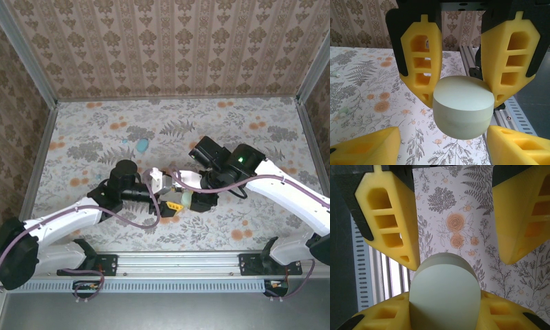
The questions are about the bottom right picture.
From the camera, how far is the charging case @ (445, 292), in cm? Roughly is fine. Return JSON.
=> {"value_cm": 7}
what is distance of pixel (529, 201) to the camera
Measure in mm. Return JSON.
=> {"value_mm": 65}
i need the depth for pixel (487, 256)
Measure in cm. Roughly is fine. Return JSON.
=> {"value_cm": 29}
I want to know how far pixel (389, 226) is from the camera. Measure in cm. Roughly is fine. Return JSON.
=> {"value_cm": 8}
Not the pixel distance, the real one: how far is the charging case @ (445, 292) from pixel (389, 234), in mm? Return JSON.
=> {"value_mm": 46}
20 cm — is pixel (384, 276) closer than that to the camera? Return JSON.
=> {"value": false}
